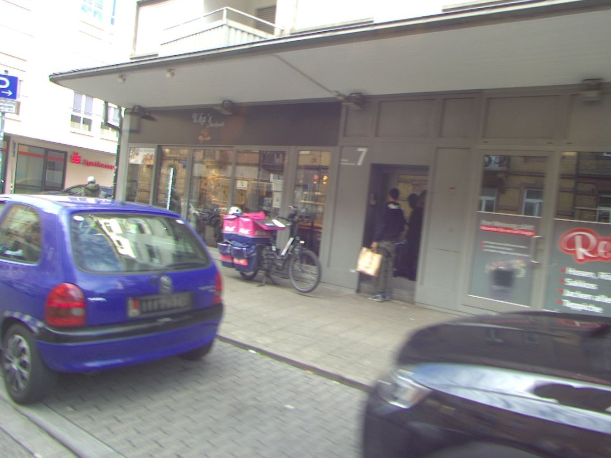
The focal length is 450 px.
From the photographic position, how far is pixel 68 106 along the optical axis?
24.0 metres

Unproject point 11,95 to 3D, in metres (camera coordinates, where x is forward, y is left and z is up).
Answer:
(8.52, 5.26, 2.31)

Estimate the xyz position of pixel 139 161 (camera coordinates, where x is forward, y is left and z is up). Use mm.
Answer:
(11876, 4224, 1654)

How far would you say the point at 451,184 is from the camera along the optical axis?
690 centimetres

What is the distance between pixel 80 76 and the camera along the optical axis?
9779 millimetres

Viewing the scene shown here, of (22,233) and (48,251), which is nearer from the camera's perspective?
(48,251)

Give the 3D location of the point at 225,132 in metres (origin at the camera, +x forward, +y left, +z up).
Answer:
(9.94, 1.71, 2.04)

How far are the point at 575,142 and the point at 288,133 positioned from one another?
507 centimetres

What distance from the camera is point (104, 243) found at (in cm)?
451

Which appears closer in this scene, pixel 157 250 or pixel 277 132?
pixel 157 250

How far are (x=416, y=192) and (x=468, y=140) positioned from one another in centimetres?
319

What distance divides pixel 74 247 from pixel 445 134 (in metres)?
5.60

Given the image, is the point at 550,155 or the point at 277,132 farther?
the point at 277,132

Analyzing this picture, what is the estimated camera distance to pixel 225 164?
14.8m

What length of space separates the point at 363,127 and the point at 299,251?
2.45 meters

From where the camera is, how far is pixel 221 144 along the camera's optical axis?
10.1 metres

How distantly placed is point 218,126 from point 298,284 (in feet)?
14.2

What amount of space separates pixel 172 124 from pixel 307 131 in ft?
13.6

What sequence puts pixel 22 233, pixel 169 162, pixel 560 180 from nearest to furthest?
pixel 22 233 < pixel 560 180 < pixel 169 162

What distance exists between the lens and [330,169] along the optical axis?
823 cm

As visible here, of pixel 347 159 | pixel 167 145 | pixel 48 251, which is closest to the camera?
pixel 48 251

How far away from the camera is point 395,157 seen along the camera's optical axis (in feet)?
24.5

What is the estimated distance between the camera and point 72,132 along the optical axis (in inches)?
957
